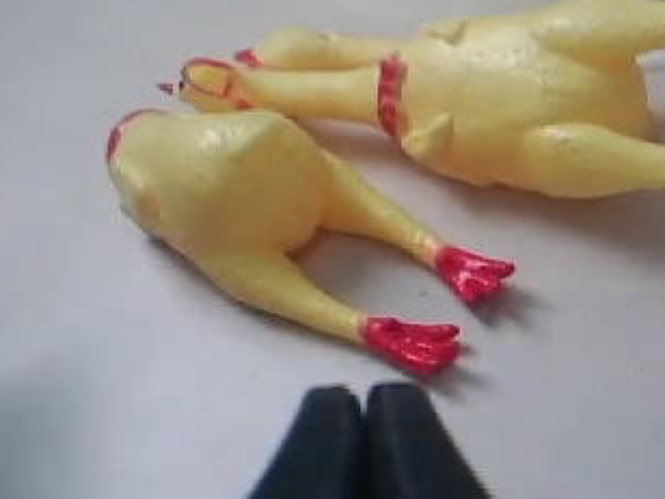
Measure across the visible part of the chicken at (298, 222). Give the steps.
Actual span ≈ 8.4 cm
Opposite edges: (245, 303), (339, 160)
Span in pixels = √((339 - 245)² + (303 - 160)²) = 171 px
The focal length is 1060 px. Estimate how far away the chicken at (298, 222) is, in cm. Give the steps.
Depth = focal length · actual span / span in pixels = 1060 · 8.4 / 171 = 52.1 cm
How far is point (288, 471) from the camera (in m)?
0.10
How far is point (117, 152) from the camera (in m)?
0.55
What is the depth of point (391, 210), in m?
0.51
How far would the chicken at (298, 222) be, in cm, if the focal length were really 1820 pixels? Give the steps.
Depth = focal length · actual span / span in pixels = 1820 · 8.4 / 171 = 89.4 cm
